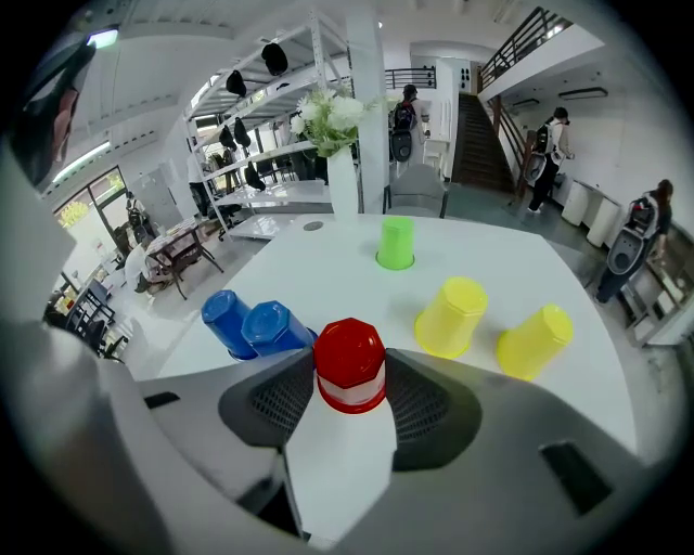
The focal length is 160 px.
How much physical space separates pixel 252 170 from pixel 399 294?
1649 mm

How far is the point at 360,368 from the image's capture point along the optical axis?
0.309 feet

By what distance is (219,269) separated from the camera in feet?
5.357

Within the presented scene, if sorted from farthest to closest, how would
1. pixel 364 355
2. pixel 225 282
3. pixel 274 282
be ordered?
pixel 225 282
pixel 274 282
pixel 364 355

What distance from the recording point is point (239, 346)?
0.163 metres

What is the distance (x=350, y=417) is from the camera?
5.17 inches

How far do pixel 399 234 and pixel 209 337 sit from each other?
34.8 centimetres

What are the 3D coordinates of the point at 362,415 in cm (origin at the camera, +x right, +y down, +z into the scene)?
(1.2, 14.2, 13.2)

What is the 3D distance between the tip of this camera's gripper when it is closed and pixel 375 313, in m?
0.124

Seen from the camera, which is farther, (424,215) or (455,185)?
(455,185)

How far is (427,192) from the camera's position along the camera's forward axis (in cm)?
125.8

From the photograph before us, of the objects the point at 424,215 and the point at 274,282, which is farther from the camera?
the point at 424,215

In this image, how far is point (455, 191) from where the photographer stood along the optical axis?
2.210m

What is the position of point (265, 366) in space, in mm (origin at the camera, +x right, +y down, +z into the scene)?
(-41, 45, 66)

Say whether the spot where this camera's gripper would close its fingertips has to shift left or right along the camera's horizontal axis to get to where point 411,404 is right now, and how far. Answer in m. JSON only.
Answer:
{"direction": "right", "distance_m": 0.038}

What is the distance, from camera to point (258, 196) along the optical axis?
1471 millimetres

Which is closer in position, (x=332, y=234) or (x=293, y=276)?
(x=293, y=276)

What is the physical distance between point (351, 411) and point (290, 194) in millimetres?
1620

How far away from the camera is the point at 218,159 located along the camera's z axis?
324.5 centimetres

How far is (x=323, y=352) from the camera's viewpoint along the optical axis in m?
0.098

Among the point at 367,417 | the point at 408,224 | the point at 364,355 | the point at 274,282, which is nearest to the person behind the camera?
the point at 364,355

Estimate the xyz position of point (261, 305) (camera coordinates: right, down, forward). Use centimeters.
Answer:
(-8.8, 3.2, 14.9)

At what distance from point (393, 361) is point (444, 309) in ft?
0.280

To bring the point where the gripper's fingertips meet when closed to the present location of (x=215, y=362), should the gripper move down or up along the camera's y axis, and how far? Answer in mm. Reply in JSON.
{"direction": "down", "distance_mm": 75}

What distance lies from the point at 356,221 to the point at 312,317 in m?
0.310

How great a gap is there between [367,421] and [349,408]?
0.050 metres

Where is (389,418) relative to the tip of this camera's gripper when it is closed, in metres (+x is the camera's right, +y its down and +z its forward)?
(0.045, 0.091, 0.021)
